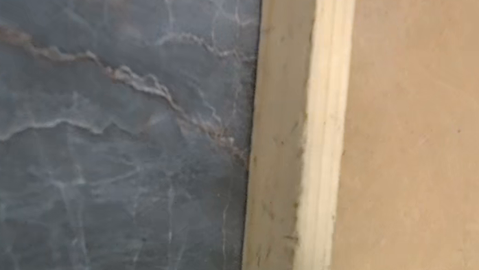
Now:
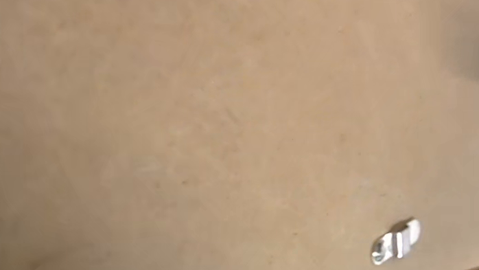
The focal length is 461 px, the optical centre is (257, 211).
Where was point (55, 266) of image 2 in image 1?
out of view
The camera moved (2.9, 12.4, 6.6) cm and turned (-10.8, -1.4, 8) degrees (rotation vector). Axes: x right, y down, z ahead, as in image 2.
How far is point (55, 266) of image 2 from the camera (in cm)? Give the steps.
In image 1: out of view, so can't triangulate
Depth by eye ≈ 7.8 cm
